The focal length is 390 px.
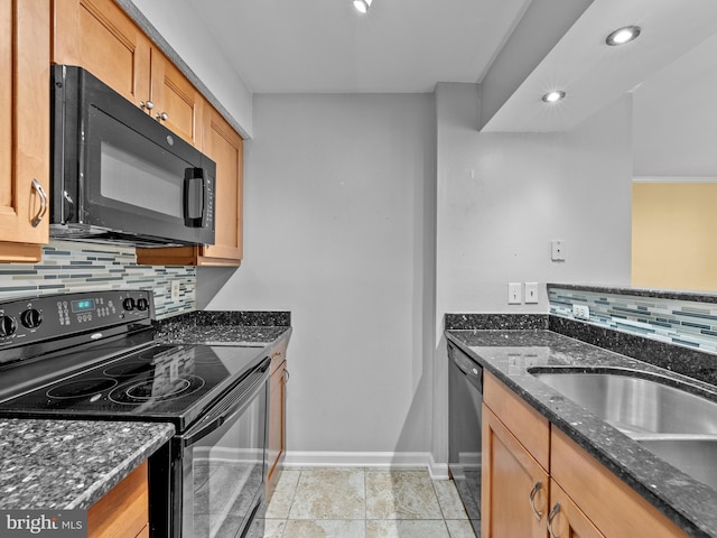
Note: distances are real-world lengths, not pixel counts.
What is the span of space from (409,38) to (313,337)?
1708 millimetres

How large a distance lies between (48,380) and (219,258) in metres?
0.97

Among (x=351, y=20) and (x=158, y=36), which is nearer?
(x=158, y=36)

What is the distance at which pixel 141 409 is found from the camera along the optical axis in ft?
3.15

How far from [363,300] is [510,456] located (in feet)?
4.17

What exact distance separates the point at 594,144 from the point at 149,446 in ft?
8.26

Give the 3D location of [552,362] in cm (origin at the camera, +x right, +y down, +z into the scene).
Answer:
(75, 36, 149)

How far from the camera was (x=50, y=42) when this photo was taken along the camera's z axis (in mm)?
910

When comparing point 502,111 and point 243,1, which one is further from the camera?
point 502,111

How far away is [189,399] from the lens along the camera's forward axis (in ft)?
3.45

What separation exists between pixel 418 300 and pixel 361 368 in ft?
1.80

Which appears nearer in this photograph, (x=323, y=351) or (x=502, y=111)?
(x=502, y=111)

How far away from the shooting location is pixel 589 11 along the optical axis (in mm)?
1182

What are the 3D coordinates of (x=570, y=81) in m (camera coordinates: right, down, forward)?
(0.90, -0.79, 1.63)

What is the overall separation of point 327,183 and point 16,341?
1.68 metres

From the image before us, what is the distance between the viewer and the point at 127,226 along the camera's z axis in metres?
1.12

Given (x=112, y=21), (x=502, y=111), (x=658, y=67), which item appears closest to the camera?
(x=112, y=21)

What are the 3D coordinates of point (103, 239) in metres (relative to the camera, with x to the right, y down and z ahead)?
(-0.88, -0.10, 1.34)

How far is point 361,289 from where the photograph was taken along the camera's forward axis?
2.40 meters

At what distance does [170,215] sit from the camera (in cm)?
141

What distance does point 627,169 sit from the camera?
221 centimetres

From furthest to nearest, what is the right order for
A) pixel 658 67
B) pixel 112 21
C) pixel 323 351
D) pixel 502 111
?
pixel 323 351 → pixel 502 111 → pixel 658 67 → pixel 112 21

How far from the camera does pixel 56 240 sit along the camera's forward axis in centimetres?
131
